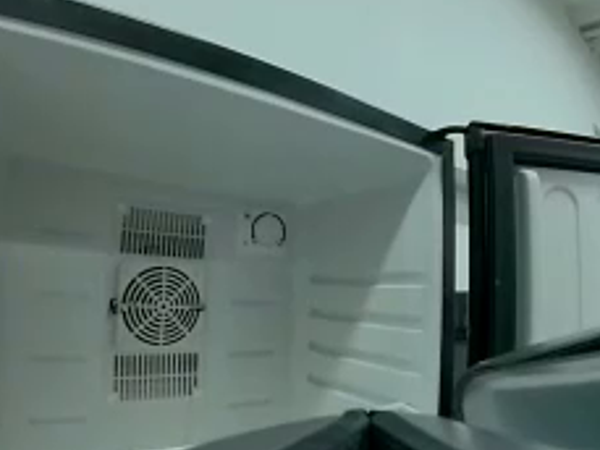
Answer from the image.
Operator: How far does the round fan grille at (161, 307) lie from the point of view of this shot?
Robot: Approx. 37.2 centimeters.
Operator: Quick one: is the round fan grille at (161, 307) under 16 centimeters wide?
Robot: Yep.
